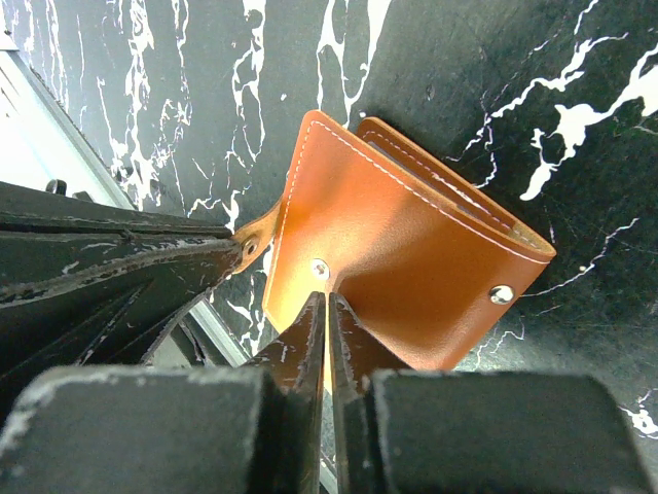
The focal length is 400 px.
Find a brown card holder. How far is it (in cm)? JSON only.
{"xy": [377, 225], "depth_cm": 12.2}
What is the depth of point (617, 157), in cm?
9.1
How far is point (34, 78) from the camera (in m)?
0.357
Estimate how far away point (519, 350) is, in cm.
12.2
